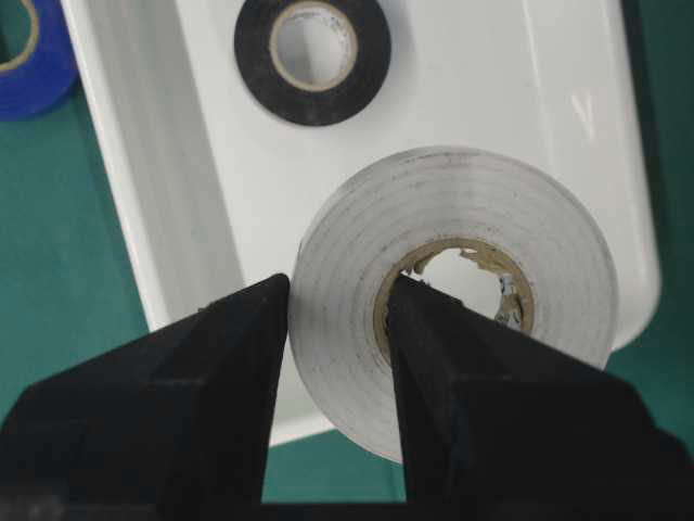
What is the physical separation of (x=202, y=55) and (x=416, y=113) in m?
0.098

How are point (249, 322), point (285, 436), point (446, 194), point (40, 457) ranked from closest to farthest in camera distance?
point (40, 457)
point (249, 322)
point (446, 194)
point (285, 436)

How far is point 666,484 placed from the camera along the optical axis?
76 millimetres

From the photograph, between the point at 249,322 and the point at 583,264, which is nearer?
the point at 249,322

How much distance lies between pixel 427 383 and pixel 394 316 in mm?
32

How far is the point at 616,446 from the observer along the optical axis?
7.8 centimetres

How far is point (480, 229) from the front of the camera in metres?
0.150

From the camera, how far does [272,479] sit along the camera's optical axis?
341mm

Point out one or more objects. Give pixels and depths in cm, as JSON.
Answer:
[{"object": "white tape roll", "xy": [455, 195], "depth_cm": 14.8}]

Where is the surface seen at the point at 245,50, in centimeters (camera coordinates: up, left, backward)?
(9.0, 4.0, -28.6)

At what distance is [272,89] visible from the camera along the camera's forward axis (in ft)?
0.952

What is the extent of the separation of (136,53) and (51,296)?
4.38 inches

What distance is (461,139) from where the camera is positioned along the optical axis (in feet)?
1.078

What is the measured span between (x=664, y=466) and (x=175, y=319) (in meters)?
0.230

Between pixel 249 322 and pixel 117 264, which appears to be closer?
pixel 249 322

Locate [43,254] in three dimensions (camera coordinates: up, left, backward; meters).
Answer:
(0.007, 0.130, -0.306)

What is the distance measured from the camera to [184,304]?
29.5 cm

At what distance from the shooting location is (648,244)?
313 millimetres
